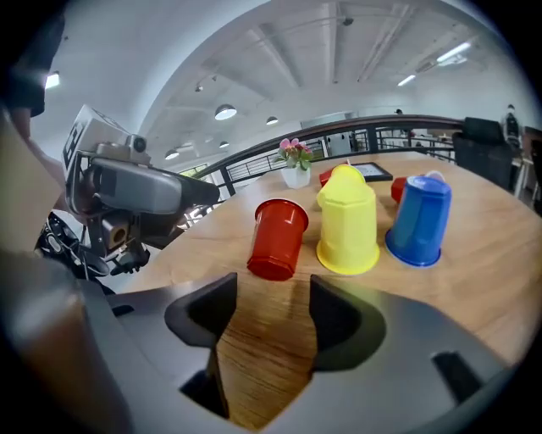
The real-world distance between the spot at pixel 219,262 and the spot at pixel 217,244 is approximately 5.8 centimetres.
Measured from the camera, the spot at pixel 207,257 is 20.8 centimetres away.
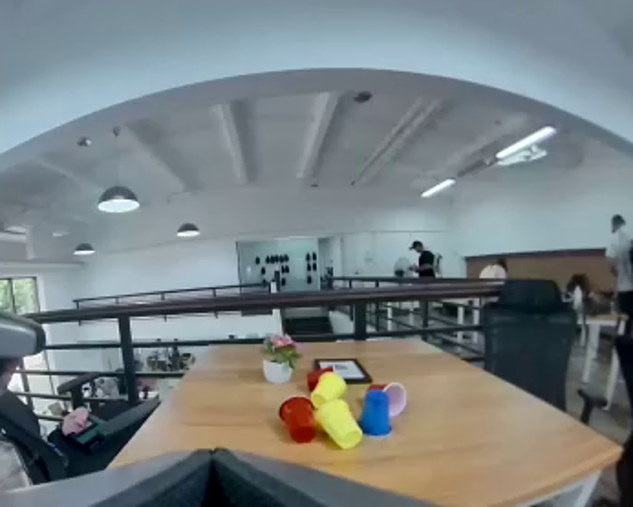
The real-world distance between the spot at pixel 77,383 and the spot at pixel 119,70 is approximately 180.6 centimetres.
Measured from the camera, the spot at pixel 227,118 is 376.8 centimetres away.
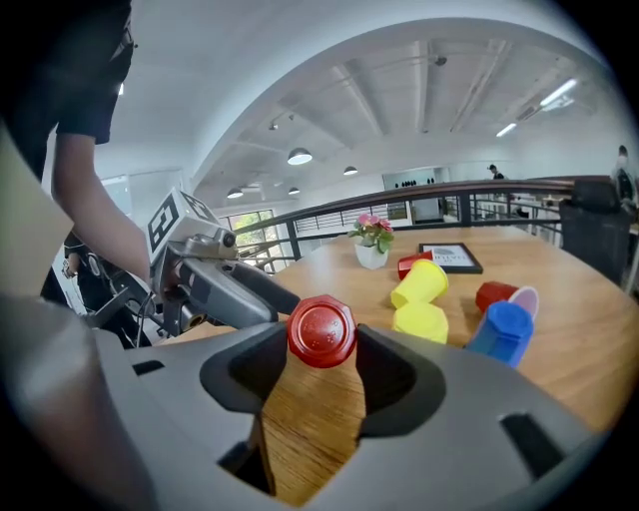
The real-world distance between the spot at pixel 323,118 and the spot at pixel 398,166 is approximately 321.5 centimetres.
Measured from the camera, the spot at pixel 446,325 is 9.8 centimetres away.
